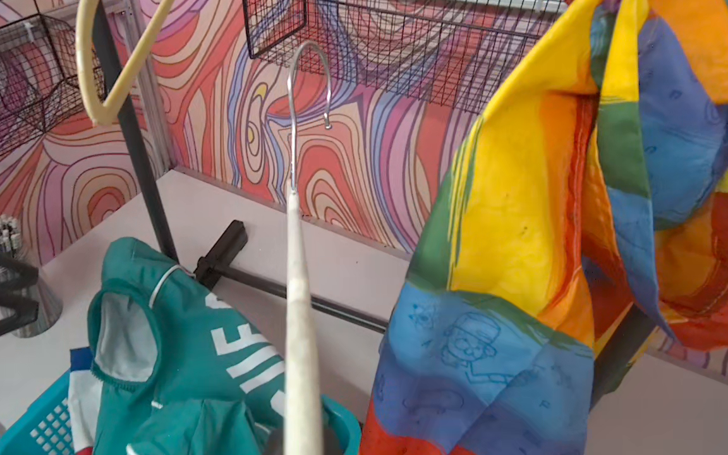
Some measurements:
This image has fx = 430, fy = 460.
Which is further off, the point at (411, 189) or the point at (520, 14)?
point at (411, 189)
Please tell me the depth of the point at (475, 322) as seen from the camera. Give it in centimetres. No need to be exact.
27
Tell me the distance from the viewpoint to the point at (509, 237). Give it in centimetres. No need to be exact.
23
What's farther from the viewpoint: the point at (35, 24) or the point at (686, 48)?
point at (35, 24)
